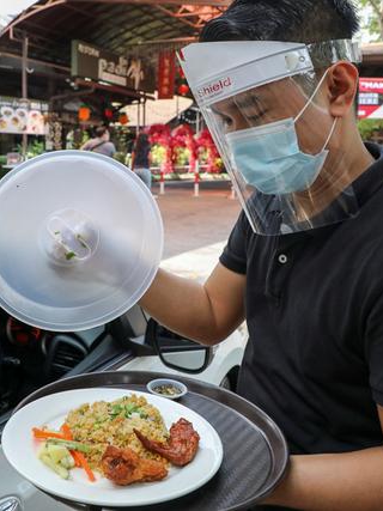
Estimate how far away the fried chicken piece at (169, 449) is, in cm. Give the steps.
Edges: (136, 437), (199, 437)
Actual size ≈ 13.4 cm
Size in pixels = 199 - 136 = 63 px
Focal length ≈ 550 px
Depth = focal length * actual size / size in pixels = 550 * 13.4 / 63 = 117.0 cm
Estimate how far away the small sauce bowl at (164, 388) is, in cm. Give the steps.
Edges: (147, 383), (187, 393)
Actual size ≈ 10.6 cm
Size in pixels = sqrt((187 - 147)^2 + (393 - 383)^2) = 41 px
Depth = focal length * actual size / size in pixels = 550 * 10.6 / 41 = 142.2 cm
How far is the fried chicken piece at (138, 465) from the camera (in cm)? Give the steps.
Edges: (103, 452), (165, 477)
Actual size ≈ 13.2 cm
Size in pixels = sqrt((165 - 103)^2 + (477 - 452)^2) = 67 px
Depth = focal length * actual size / size in pixels = 550 * 13.2 / 67 = 108.4 cm
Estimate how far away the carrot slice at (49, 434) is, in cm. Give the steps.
Edges: (32, 433), (70, 436)
Actual size ≈ 8.5 cm
Size in pixels = sqrt((70 - 32)^2 + (436 - 433)^2) = 38 px
Depth = focal length * actual size / size in pixels = 550 * 8.5 / 38 = 123.0 cm
